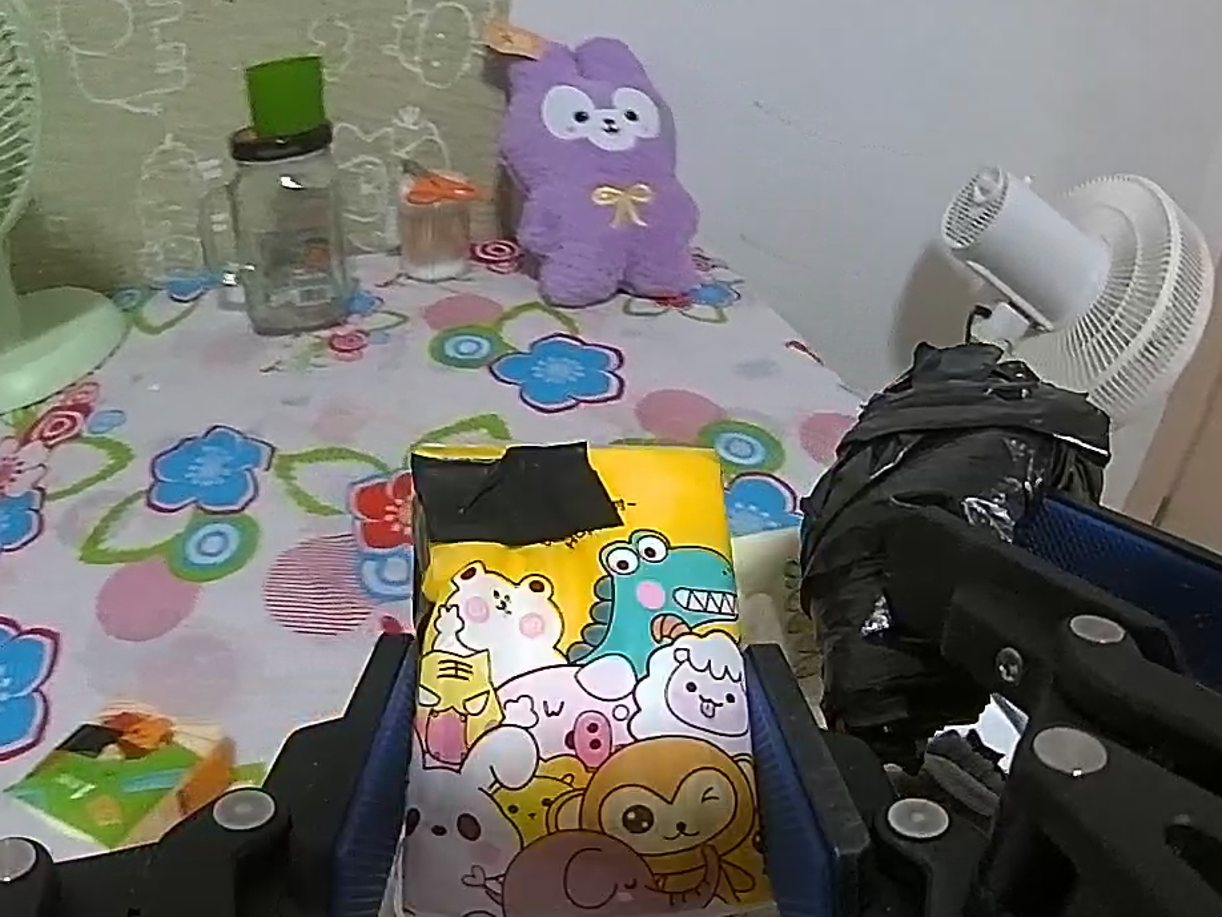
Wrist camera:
For an observer way out past the small packet at column 127, row 775 and the tissue pack at column 586, row 715, facing the camera, which would be the background object, the tissue pack at column 586, row 715 or the small packet at column 127, row 775? Answer in JSON.
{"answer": "the tissue pack"}

If you reflected this image in a mirror held along its bottom edge, would the reflection show the tissue pack at column 586, row 715 to the right or left of the small packet at column 127, row 775? Answer in JSON.
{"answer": "right"}

To reach the board at column 300, row 37 from the image centre, should the gripper move away from or towards the image's left edge? Answer in JSON.
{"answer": "towards"}

Which is nearer the left edge of the frame, the small packet at column 127, row 775 or the tissue pack at column 586, row 715? Answer in JSON.
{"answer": "the small packet"}

Suppose someone insists the plush toy at column 606, row 183 is not closer to the camera than the tissue pack at column 586, row 715. Are they wrong or right? Answer in JSON.
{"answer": "right"}

